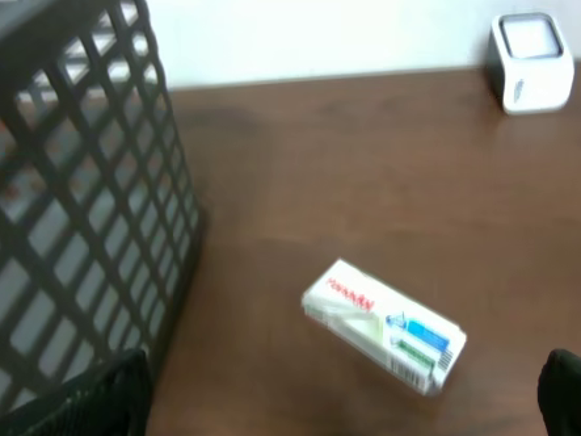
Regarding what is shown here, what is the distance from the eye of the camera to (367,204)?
0.450 metres

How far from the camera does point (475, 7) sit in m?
0.576

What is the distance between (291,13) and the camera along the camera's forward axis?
61.3 centimetres

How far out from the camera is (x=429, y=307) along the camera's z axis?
1.156 feet

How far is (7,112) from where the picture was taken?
18.4 cm

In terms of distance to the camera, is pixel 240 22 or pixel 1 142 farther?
pixel 240 22

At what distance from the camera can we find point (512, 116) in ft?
1.711

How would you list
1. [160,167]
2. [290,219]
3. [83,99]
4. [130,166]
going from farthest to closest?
[290,219]
[160,167]
[130,166]
[83,99]

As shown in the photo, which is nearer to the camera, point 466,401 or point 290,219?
point 466,401

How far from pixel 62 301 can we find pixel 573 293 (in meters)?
0.373

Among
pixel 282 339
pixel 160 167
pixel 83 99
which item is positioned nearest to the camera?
pixel 83 99

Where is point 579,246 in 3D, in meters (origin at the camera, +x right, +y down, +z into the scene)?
(0.272, 0.027, 0.368)

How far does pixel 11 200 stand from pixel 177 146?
18.1 cm

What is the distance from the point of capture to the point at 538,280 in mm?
352

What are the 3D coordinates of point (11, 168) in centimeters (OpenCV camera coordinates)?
(-11.3, -2.0, 18.9)

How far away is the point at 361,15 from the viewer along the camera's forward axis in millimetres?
602

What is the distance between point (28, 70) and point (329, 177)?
1.096ft

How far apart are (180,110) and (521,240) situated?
49.3cm

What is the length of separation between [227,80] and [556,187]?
1.660 ft

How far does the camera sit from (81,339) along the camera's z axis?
0.240 metres

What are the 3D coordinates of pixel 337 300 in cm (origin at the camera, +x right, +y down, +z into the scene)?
(3.9, 6.7, 34.7)

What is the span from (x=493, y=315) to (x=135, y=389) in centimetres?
31.9
